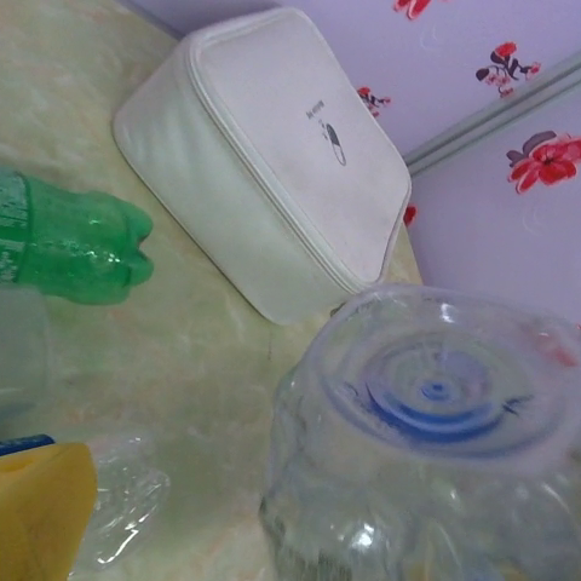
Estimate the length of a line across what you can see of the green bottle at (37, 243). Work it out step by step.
Actual size ≈ 4.8 cm
Opposite edges: (31, 283), (47, 184)
Size in pixels = √((47 - 31)² + (283 - 184)²) = 100 px
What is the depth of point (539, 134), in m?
0.704
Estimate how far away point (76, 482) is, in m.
0.090
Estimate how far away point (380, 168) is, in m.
0.480
